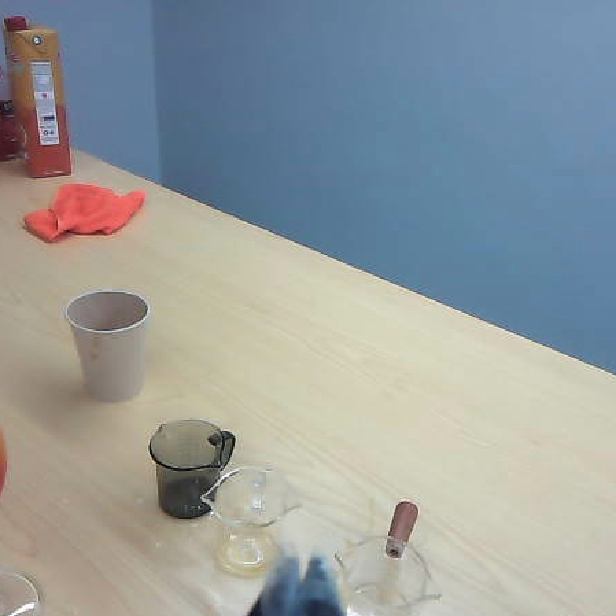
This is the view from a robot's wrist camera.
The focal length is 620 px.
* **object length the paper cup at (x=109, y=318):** 11.0 cm.
